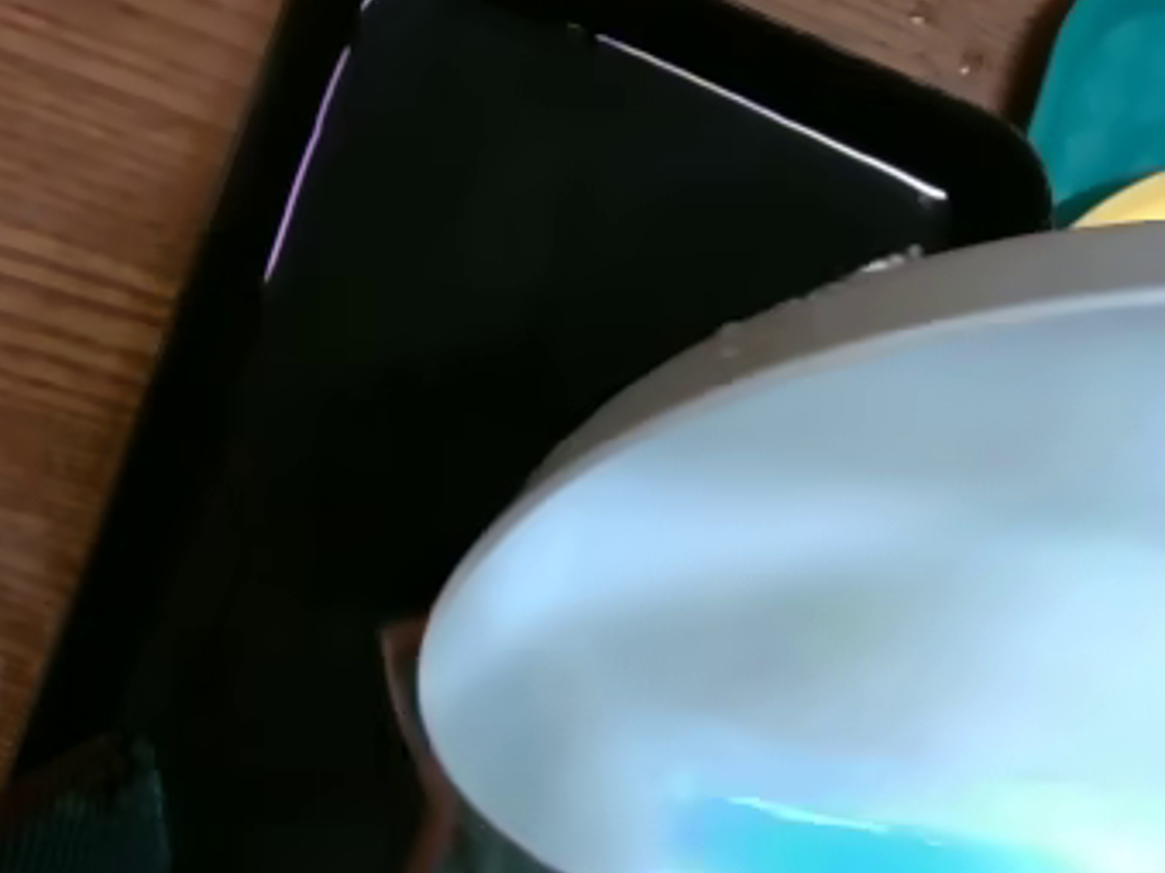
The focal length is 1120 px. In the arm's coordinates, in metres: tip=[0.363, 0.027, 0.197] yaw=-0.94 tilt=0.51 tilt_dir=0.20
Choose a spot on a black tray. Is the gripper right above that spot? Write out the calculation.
Black tray: pixel (465, 228)
Going straight down, the gripper lands at: (532, 532)
Error right in the image ≈ -0.017 m
Error up in the image ≈ 0.078 m
Image right, in the arm's axes = (cos(yaw), sin(yaw)) = (cos(-0.94), sin(-0.94)) = (0.590, -0.808)
Image up, in the arm's axes = (-sin(yaw), cos(yaw)) = (0.808, 0.590)
Move = error right × image right + error up × image up = -0.017 × (0.590, -0.808) + 0.078 × (0.808, 0.590) = (0.053, 0.060) m
New position = tip + move = (0.363, 0.027) + (0.053, 0.060) = (0.416, 0.087) m
Length of the move = √(0.053² + 0.060²) = 0.080 m
Lined up (within 0.02 m)? 0.080 ≥ 0.02, so no
